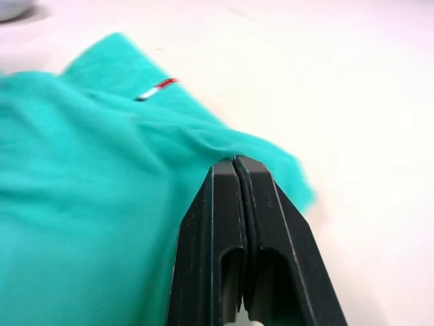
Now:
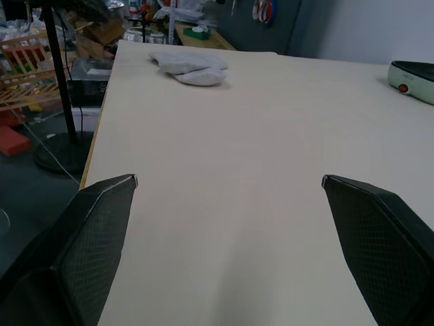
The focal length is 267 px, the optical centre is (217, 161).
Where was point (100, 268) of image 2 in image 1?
on the gripper
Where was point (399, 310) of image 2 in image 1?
on the gripper
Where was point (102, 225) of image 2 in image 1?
on the gripper
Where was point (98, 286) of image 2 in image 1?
on the gripper
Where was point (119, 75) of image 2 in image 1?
out of view
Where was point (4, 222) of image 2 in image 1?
out of view
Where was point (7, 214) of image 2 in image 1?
out of view
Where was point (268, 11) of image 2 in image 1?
out of view
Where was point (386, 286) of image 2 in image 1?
on the gripper
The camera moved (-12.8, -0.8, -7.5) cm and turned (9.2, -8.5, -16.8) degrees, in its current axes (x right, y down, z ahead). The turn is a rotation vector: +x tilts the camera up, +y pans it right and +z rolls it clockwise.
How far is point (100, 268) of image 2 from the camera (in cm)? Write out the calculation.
Same point in image 1: it moves with the camera, so can't triangulate
Estimated depth: about 6.8 cm
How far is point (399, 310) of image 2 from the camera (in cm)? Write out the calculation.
Same point in image 1: it moves with the camera, so can't triangulate
Estimated depth: about 6.0 cm
